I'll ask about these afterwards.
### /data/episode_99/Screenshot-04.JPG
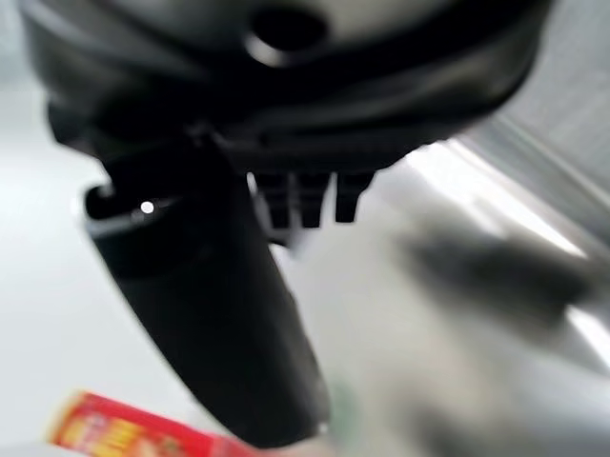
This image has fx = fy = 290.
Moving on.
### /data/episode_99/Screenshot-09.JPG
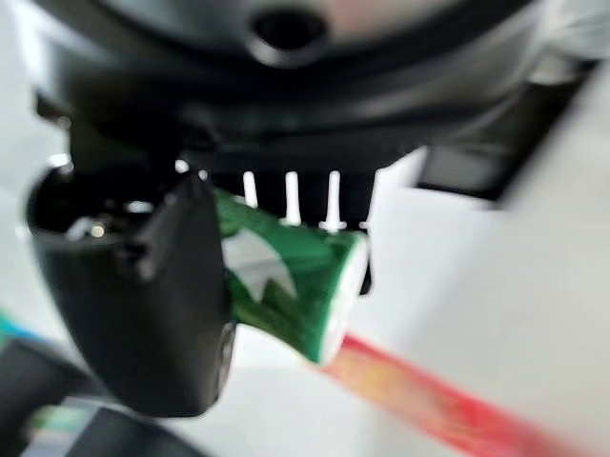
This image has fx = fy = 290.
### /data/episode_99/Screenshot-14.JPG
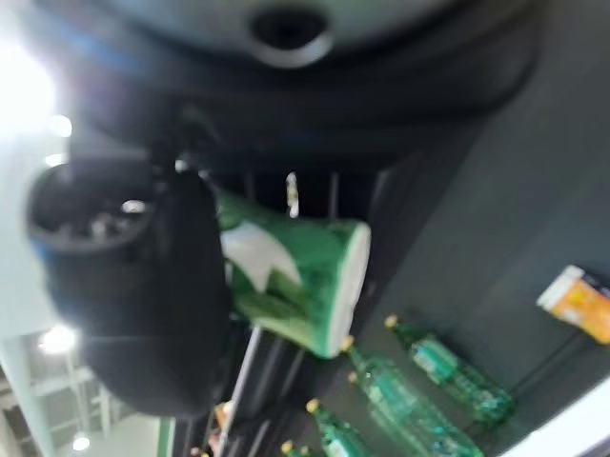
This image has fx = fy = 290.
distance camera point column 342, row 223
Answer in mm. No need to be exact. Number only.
86
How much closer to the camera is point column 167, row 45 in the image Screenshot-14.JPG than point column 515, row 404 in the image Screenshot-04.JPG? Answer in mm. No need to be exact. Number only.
174
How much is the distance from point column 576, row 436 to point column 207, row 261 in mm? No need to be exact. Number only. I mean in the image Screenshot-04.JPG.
283
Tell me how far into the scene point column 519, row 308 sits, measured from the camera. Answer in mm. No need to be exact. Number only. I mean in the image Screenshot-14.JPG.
421
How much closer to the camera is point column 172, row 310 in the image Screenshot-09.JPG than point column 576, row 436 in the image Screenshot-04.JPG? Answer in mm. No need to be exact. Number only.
135
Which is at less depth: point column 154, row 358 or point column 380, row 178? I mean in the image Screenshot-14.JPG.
point column 154, row 358
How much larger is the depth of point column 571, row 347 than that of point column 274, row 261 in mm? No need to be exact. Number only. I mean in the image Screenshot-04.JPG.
140
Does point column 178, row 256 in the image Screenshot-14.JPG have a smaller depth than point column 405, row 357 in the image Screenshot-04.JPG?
Yes
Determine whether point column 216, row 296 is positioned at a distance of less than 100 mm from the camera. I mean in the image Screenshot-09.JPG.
Yes
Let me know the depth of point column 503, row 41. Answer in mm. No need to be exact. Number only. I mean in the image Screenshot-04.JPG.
47
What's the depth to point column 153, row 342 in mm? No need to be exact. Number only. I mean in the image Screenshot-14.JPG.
63
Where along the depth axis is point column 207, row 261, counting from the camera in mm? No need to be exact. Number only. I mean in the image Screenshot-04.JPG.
62
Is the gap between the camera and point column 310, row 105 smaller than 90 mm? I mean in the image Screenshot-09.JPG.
Yes
